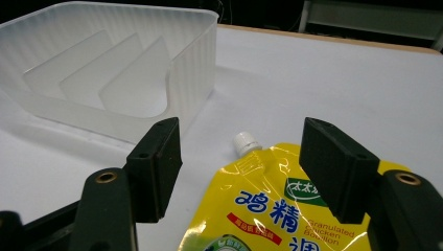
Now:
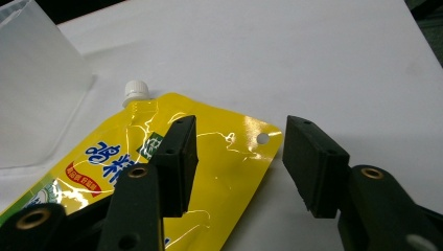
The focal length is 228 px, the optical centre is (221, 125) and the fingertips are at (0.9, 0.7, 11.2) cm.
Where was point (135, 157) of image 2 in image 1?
[289, 201]
